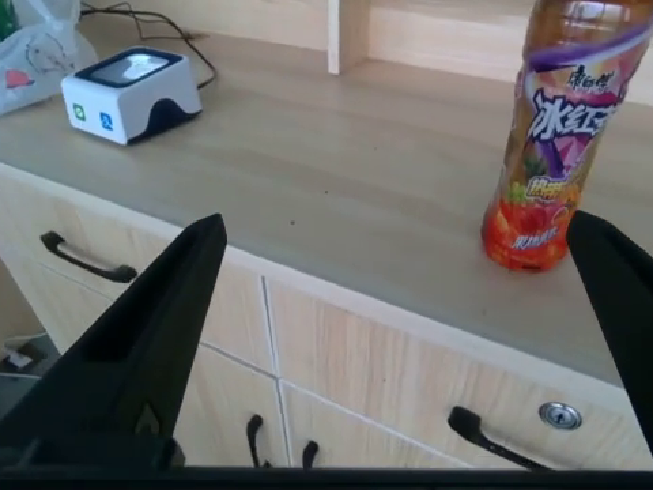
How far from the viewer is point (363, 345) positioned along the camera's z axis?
0.324m

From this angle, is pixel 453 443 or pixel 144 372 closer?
pixel 144 372

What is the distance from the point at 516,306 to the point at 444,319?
0.168 feet

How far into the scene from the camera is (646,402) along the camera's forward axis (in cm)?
8.2

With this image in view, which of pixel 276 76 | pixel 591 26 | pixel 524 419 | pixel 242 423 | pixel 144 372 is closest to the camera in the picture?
pixel 144 372

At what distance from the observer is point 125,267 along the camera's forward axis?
453 millimetres

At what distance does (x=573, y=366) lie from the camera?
24.4cm

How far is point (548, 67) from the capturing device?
0.756 feet

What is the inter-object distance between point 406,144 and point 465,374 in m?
0.271

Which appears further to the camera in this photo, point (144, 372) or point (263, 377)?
point (263, 377)

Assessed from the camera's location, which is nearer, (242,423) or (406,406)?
(406,406)

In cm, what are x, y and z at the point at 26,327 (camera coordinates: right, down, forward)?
(-90.2, 25.0, 142.8)

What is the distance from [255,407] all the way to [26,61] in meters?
0.489

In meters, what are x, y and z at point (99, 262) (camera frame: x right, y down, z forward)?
(-0.232, 0.018, 0.482)

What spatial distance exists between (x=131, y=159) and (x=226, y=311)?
0.189m

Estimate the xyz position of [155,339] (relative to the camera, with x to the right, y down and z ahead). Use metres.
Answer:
(-0.030, 0.017, 0.083)

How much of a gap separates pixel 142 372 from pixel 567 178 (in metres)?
0.260

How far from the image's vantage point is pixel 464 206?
14.92 inches

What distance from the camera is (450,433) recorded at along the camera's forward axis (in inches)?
13.12

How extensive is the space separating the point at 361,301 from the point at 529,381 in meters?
0.116

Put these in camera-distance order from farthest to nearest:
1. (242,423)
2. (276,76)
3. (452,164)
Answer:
(276,76), (242,423), (452,164)

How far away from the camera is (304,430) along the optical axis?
1.539 feet

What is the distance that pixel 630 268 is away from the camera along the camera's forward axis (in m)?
0.089
